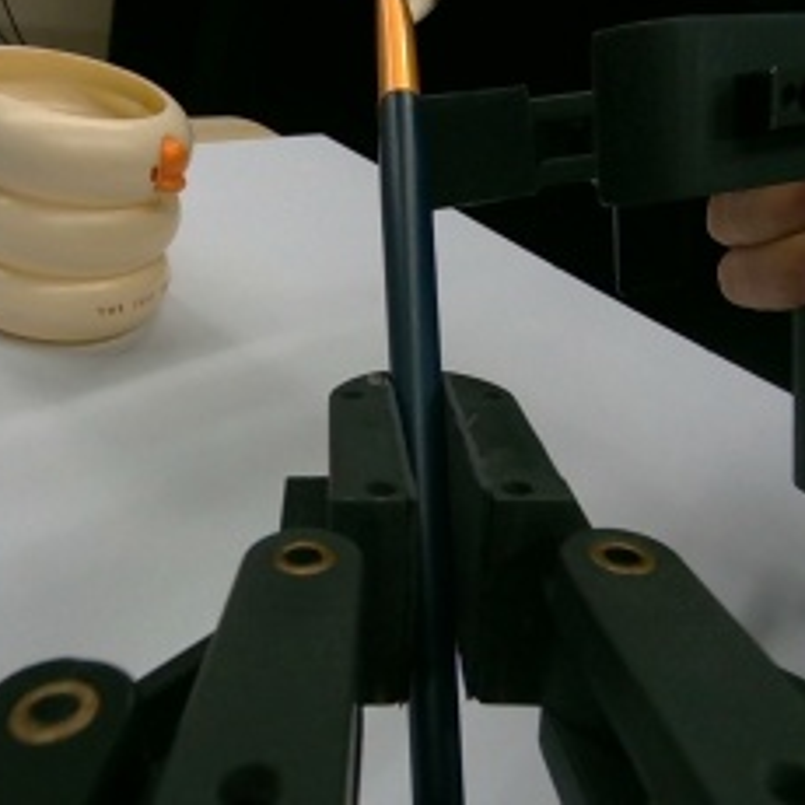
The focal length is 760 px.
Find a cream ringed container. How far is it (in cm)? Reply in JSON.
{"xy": [54, 194], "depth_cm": 28.3}
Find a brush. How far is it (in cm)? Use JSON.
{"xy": [411, 316], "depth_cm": 10.5}
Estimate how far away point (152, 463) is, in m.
0.29
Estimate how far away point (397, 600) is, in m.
0.08
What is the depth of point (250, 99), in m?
1.42
